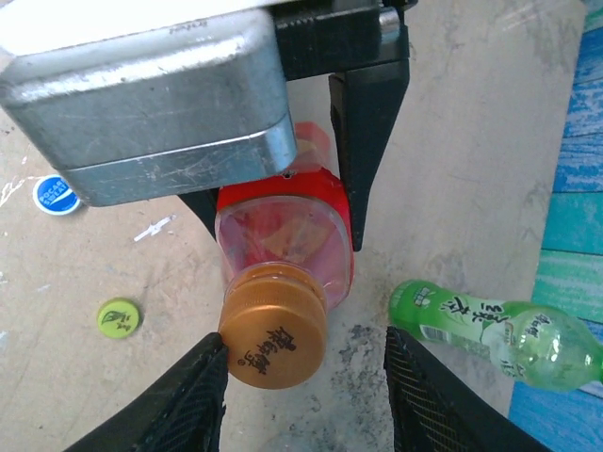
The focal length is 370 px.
(1) In a left-right flipped copy of this picture, which side would the yellow-green cap @ (118,319) be on relative to the orange cap @ (273,319), left or right?
[a] left
[b] right
Solution: b
(2) If you average the pixel positions of the green bottle @ (543,347) and the yellow-green cap @ (118,319), is the result to the right or left of the yellow-green cap @ (118,319)?
[a] left
[b] right
Solution: b
(3) Turning the photo upside down by spinning it 180 degrees, on which side would the green bottle @ (543,347) appear, right or left?
[a] left
[b] right
Solution: a
